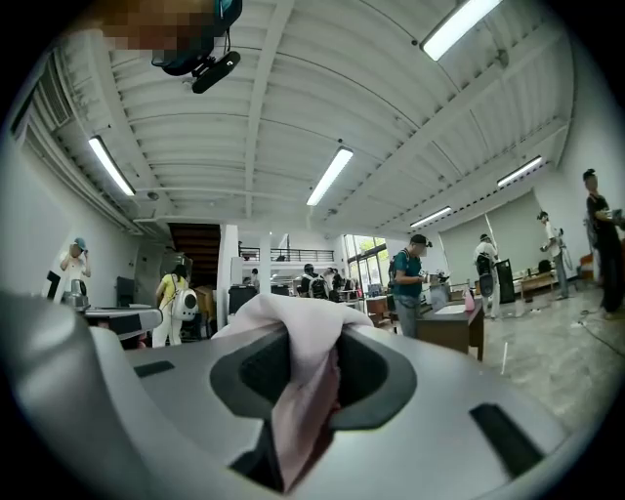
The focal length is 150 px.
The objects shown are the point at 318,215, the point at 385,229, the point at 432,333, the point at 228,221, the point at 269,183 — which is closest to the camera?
the point at 432,333

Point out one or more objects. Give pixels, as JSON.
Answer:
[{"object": "cloth", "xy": [303, 381]}]

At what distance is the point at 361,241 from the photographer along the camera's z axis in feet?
18.767

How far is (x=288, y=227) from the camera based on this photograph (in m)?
3.436

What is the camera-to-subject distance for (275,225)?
3302 mm

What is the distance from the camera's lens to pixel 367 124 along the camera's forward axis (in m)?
1.420

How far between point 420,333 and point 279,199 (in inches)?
117.91

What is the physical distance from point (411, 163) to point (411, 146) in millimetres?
575

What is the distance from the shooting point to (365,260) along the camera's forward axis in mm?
5555

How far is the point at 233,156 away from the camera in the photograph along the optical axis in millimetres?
1691

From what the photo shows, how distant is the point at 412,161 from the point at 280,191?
93.77 inches

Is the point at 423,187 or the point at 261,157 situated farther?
the point at 423,187

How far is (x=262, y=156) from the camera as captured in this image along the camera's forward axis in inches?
70.44

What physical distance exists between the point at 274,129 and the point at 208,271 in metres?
4.012

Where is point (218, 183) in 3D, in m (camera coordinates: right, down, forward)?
(-1.652, -1.136, 2.107)

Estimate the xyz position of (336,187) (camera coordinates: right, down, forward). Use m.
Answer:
(0.386, -1.180, 2.618)

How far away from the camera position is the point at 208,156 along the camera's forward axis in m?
1.576

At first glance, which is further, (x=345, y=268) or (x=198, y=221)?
(x=345, y=268)
